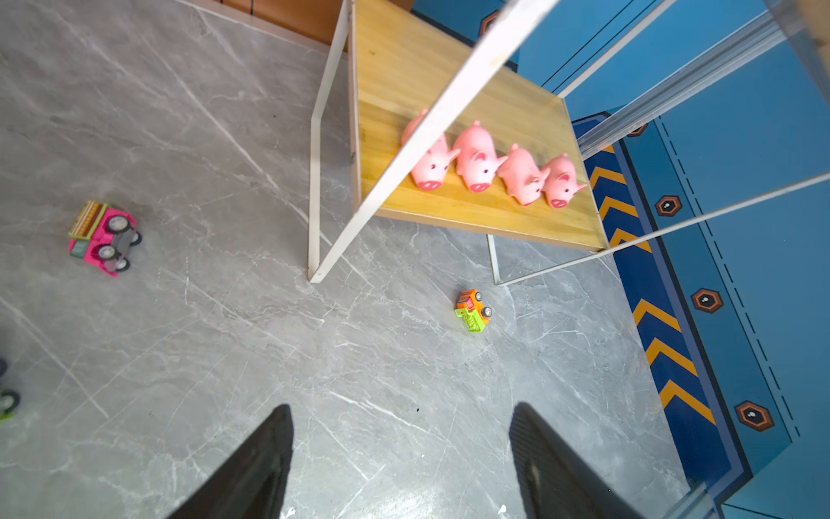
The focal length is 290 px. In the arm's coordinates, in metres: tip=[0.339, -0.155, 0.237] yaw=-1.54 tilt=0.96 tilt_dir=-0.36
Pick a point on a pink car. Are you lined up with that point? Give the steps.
Pink car: at (103, 235)
Where the gripper would land if lowered vertically: (287, 399)
Error right in the picture ≈ -0.154 m
Error up in the picture ≈ 0.111 m
Picture right, in the arm's axes = (cos(yaw), sin(yaw)) = (cos(-1.54), sin(-1.54)) = (0.031, -1.000)
Picture up, in the arm's axes = (-sin(yaw), cos(yaw)) = (1.000, 0.031)
Move = error right × picture right + error up × picture up = -0.154 × (0.031, -1.000) + 0.111 × (1.000, 0.031) = (0.106, 0.157) m
Goal = tip + move = (0.339, -0.155) + (0.106, 0.157) = (0.445, 0.002) m
Distance to move = √(0.106² + 0.157²) = 0.189 m
Lined up (within 0.02 m)? 0.189 ≥ 0.02, so no
